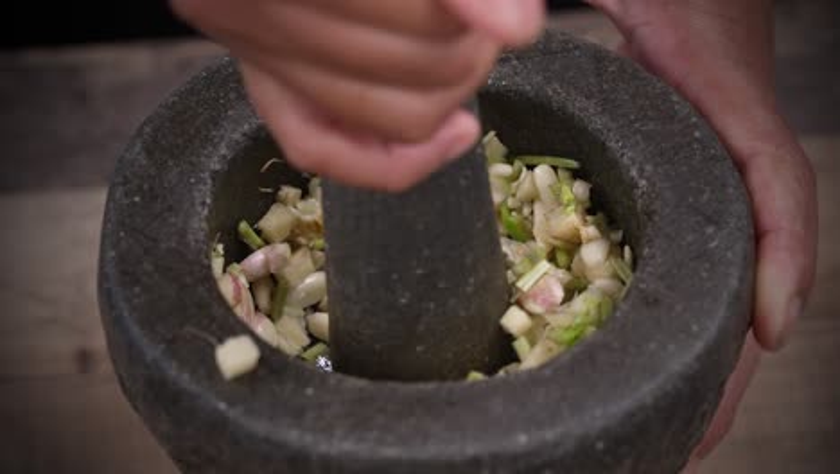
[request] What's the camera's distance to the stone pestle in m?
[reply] 0.577
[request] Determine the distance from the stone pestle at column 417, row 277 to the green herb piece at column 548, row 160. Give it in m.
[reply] 0.085
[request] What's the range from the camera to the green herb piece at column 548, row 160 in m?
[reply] 0.644
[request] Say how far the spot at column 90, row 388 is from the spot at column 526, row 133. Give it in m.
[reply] 0.262
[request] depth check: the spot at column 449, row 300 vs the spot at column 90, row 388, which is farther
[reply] spot at column 90, row 388
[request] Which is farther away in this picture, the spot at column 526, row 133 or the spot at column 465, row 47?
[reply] spot at column 526, row 133
